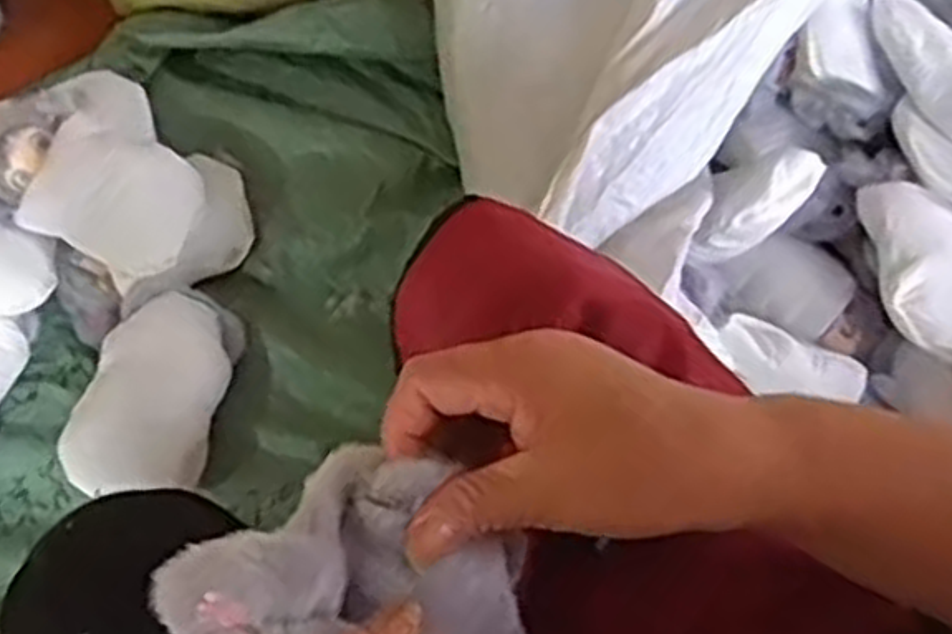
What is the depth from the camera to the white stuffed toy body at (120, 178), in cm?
95.0
